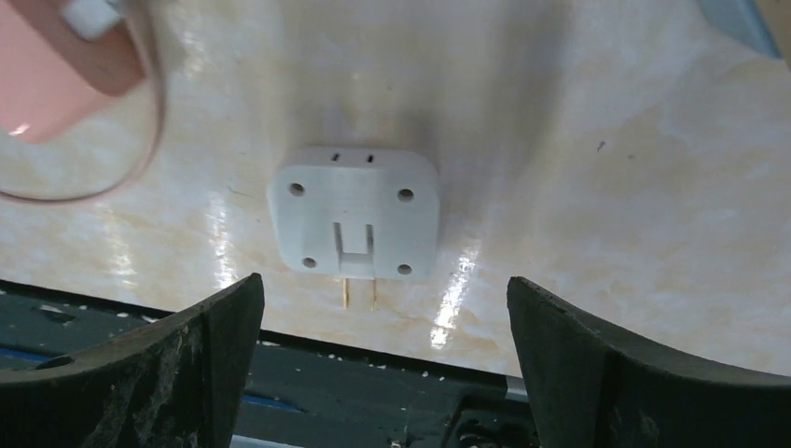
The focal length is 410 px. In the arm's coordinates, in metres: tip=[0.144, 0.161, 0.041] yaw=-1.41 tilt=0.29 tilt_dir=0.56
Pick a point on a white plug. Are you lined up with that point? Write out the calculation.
White plug: pixel (353, 196)
Spot straight below the gripper: (390, 254)
Offset right in the picture ≈ -0.014 m
Offset up in the picture ≈ 0.027 m
Picture right, in the arm's axes = (cos(yaw), sin(yaw)) = (cos(-1.41), sin(-1.41)) = (0.160, -0.987)
Picture up, in the arm's axes = (-sin(yaw), cos(yaw)) = (0.987, 0.160)
Move = offset right × picture right + offset up × picture up = -0.014 × (0.160, -0.987) + 0.027 × (0.987, 0.160) = (0.024, 0.018) m
Goal = tip + move = (0.144, 0.161) + (0.024, 0.018) = (0.168, 0.179) m
Length of the move = √(0.024² + 0.018²) = 0.030 m
Lined up (within 0.02 m)? 0.030 ≥ 0.02, so no
